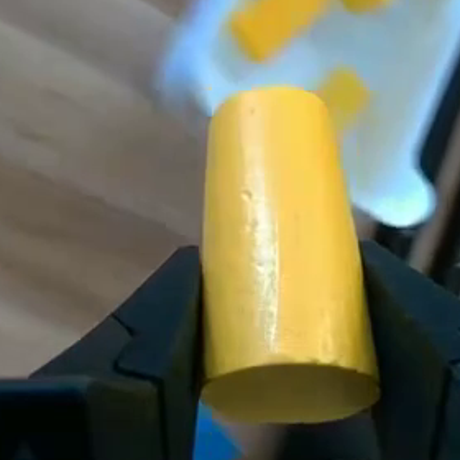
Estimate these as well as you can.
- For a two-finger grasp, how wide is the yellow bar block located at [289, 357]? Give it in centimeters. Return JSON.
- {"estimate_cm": 2.8}
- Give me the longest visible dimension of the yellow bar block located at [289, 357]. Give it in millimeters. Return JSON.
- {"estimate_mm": 65}
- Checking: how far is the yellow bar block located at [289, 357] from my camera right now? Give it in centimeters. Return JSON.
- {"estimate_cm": 7.9}
